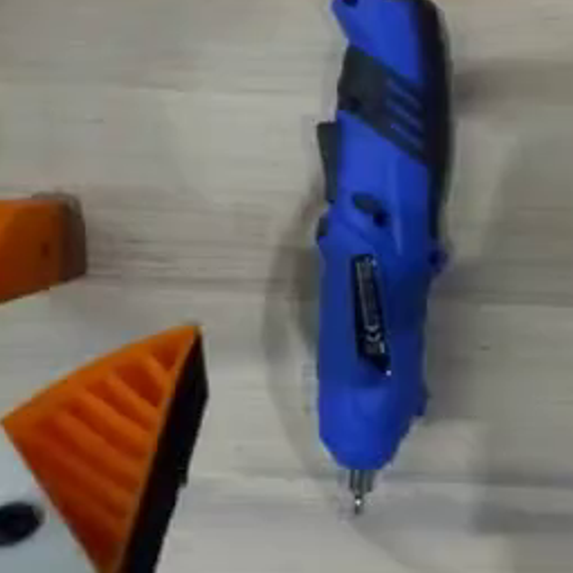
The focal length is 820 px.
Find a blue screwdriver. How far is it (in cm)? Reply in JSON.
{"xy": [385, 138], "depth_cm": 33.3}
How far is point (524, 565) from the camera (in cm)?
40.0
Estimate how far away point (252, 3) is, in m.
0.36
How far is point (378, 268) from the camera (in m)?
0.34
